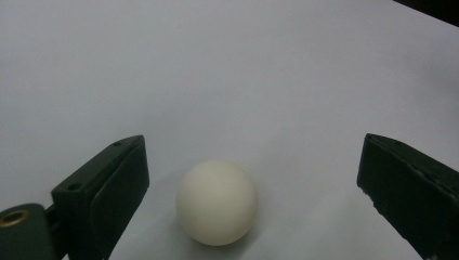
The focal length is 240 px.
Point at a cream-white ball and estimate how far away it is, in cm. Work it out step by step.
Pixel: (217, 202)
Endpoints: (216, 160), (216, 245)
Size in pixels = 245 − 160 = 85 px
Real size ≈ 3.8 cm
Depth = focal length × real size ÷ size in pixels = 240 × 3.8 ÷ 85 = 10.7 cm
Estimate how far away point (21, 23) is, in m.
0.220
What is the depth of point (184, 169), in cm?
15.0
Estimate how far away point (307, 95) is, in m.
0.212
